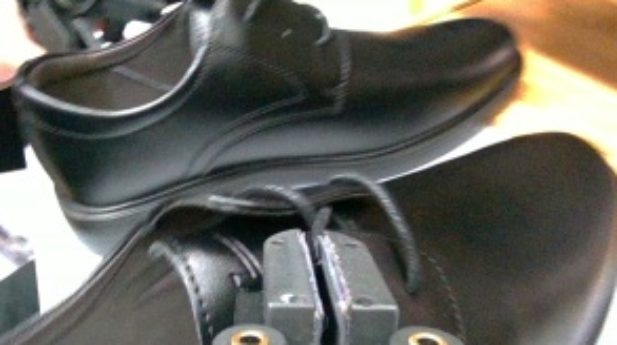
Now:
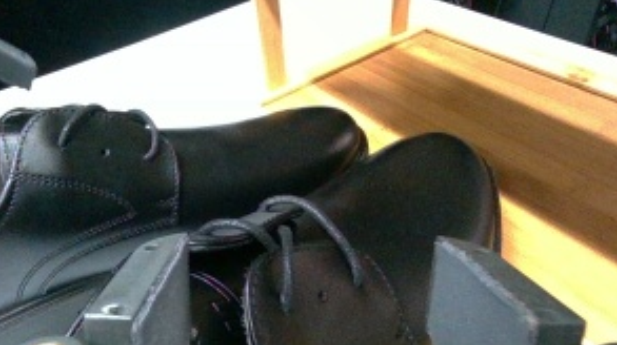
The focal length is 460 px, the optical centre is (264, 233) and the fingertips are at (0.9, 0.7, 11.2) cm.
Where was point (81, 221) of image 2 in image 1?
[257, 97]
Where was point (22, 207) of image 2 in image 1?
[210, 75]
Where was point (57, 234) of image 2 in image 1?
[234, 108]
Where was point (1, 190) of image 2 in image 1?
[192, 58]
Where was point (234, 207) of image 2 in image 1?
[393, 106]
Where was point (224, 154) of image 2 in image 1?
[387, 53]
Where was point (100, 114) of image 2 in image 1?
out of view
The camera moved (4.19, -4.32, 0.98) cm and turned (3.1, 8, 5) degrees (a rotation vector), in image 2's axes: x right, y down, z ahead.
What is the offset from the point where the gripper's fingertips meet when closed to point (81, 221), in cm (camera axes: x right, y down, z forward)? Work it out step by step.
Match in image 1: (257, 97)
Lens distortion: small
Corrected for the turn = (257, 97) rotated by (-3.1, -8, -5) degrees = (182, 126)
Disparity in x = 182 - 81 = 101 px
Pixels from centre = 182 - 264 = -82 px
Depth = (focal length * move right - pixels from centre * move ahead) / disparity = (460 * 4.19 - (-82) * 0.98) / 101 = (1927.4 - (-80.36)) / 101 = 2007.76 / 101 = 19.9 cm
Right of the camera = (x - centre x) * depth / focal length = (81 - 264) * 19.9 / 460 = -7.9 cm
Down from the camera = (y - centre y) * depth / focal length = (221 - 233) * 19.9 / 460 = -0.5 cm
From the fingertips = (right, down, depth) - fingertips = (-7.9, -0.5, 19.9) - (0.9, 0.7, 11.2) = (-8.8, -1.2, 8.7) cm
Between the fingers? no
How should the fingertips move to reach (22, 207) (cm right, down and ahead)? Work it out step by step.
Match in image 1: (210, 75)
Lens distortion: small
Corrected for the turn = (210, 75) rotated by (-3.1, -8, -5) degrees = (132, 106)
Disparity in x = 132 - 22 = 110 px
Pixels from centre = 132 - 264 = -132 px
Depth = (focal length * move right - pixels from centre * move ahead) / disparity = (460 * 4.19 - (-132) * 0.98) / 110 = (1927.4 - (-129.36)) / 110 = 2056.76 / 110 = 18.7 cm
Right of the camera = (x - centre x) * depth / focal length = (22 - 264) * 18.7 / 460 = -9.8 cm
Down from the camera = (y - centre y) * depth / focal length = (207 - 233) * 18.7 / 460 = -1.1 cm
From the fingertips = (right, down, depth) - fingertips = (-9.8, -1.1, 18.7) - (0.9, 0.7, 11.2) = (-10.7, -1.8, 7.5) cm
Between the fingers? no
